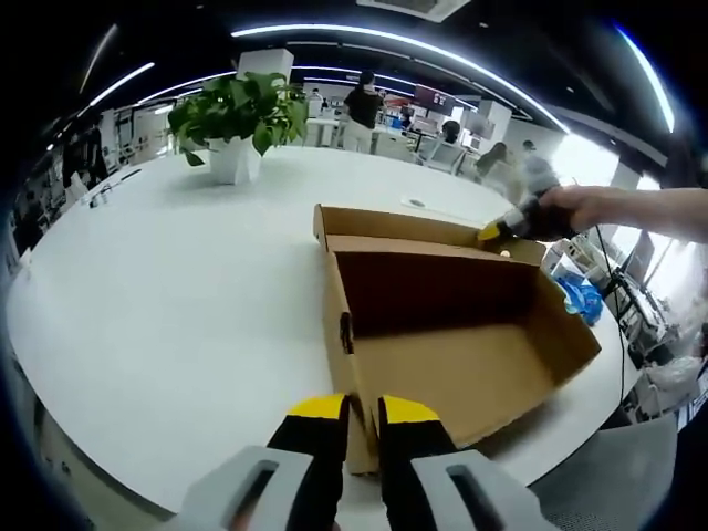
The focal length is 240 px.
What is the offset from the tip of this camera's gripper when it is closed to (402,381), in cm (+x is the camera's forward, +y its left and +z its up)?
(5.9, -3.4, -2.8)

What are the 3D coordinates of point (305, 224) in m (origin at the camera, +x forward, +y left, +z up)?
(0.371, 0.097, 0.106)

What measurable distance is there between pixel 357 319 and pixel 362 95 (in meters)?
2.654

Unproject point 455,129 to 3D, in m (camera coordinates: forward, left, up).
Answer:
(1.908, -0.956, 1.655)

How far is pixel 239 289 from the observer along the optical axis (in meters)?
0.246

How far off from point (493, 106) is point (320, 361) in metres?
5.766

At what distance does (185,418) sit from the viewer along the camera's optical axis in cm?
13.0

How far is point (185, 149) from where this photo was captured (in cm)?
38.8

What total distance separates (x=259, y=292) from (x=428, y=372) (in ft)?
0.651

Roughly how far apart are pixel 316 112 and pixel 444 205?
468.4 cm

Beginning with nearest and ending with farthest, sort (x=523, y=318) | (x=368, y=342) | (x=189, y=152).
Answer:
(x=368, y=342)
(x=523, y=318)
(x=189, y=152)

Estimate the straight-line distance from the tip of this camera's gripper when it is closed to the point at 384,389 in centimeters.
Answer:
6.3

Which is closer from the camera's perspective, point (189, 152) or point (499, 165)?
point (189, 152)

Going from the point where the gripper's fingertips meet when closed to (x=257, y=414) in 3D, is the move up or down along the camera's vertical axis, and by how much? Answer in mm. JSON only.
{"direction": "down", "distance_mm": 53}

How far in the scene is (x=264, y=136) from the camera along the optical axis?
363 millimetres

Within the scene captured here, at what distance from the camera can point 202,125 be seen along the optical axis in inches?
12.16

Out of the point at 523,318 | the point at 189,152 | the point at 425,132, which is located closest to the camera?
the point at 523,318

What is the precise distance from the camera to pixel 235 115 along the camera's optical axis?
1.055 ft

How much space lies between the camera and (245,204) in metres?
0.394

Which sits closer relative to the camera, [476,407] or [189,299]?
[476,407]

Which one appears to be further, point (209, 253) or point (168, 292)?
point (209, 253)

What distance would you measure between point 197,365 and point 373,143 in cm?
297.5

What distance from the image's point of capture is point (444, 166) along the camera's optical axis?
2.278 meters

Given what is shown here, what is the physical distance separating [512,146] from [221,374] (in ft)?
18.892

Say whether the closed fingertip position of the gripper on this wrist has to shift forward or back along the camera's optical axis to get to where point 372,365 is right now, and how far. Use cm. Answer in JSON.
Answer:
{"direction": "forward", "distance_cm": 6.6}

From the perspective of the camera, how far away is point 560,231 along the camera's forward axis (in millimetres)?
257

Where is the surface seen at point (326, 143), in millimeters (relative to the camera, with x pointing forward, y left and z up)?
(2861, 534, 2068)
